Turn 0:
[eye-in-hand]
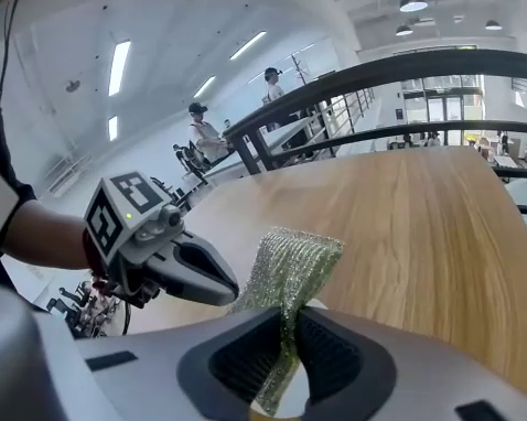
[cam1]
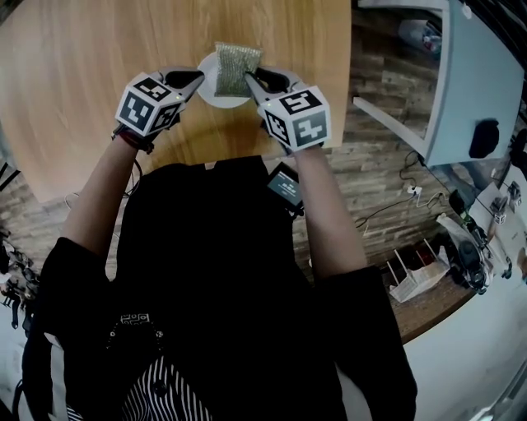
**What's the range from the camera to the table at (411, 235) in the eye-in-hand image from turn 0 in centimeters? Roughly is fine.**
20

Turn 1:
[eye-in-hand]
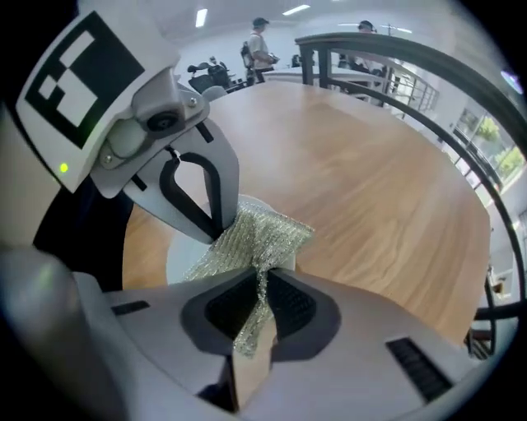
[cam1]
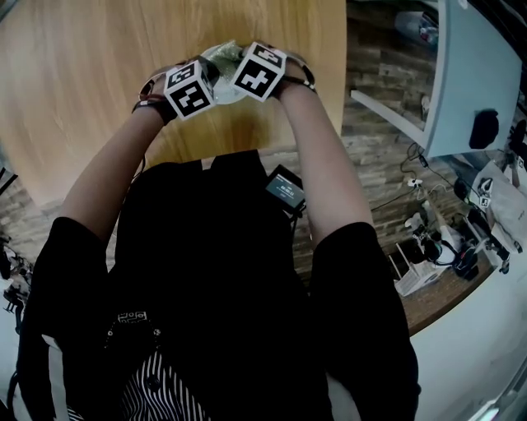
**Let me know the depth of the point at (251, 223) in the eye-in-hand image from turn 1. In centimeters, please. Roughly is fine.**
13

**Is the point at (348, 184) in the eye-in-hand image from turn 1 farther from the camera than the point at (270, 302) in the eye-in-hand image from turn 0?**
yes

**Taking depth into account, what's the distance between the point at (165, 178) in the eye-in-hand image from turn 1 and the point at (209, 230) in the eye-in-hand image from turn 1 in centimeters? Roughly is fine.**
6

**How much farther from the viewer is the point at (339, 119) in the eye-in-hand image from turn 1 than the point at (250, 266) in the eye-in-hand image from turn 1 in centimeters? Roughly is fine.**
12

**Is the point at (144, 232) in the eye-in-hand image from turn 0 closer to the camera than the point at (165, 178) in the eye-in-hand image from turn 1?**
no

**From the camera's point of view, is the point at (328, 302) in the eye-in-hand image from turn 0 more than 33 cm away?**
no

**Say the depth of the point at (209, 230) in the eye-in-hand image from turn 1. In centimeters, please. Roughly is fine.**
12

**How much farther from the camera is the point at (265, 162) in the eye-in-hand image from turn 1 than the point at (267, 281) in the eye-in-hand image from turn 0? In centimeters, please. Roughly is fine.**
9

